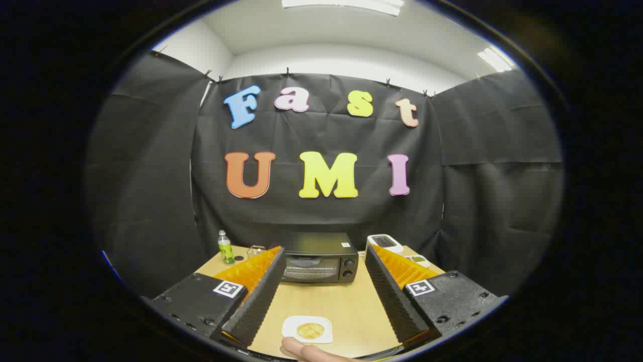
How far off is the spot at pixel (397, 170) from whoever took this picture, in centimeters?
=> 99.8 cm
Need the farther of the spot at pixel (254, 91) and the spot at pixel (393, 84) from the camera.
=> the spot at pixel (393, 84)
what is distance of the spot at pixel (359, 156) to the camera
(Unit: centimeters)
=> 101.6 cm
